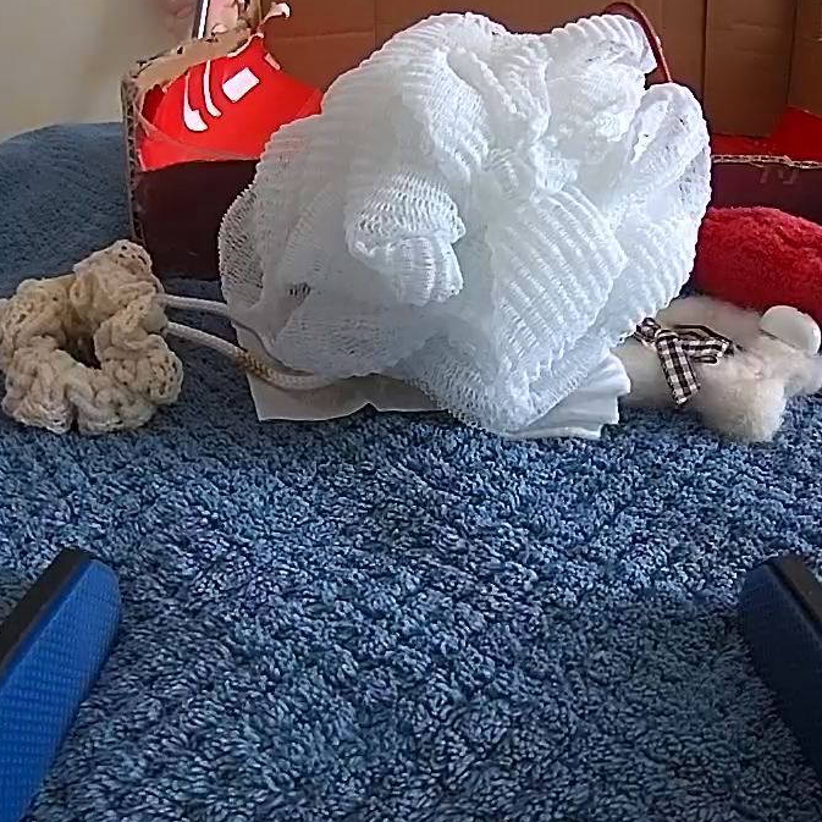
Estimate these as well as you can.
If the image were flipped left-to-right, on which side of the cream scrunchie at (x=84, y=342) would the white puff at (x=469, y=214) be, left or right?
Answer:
Left.
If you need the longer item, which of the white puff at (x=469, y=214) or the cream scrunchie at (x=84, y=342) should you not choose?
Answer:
The cream scrunchie.
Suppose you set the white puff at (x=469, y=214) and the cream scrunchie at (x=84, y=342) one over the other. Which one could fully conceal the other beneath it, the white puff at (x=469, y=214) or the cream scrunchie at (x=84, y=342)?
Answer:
The white puff.
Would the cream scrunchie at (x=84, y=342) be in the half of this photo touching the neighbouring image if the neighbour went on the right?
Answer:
No.
